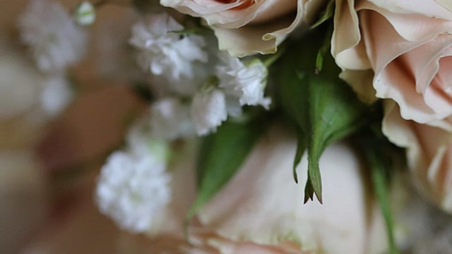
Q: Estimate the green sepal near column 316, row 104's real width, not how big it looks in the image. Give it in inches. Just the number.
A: 0.5
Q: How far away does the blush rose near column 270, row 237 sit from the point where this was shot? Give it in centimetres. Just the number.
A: 18.6
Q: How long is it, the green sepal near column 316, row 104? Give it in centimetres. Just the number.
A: 2.5
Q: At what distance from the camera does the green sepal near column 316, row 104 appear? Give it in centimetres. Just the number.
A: 17.8
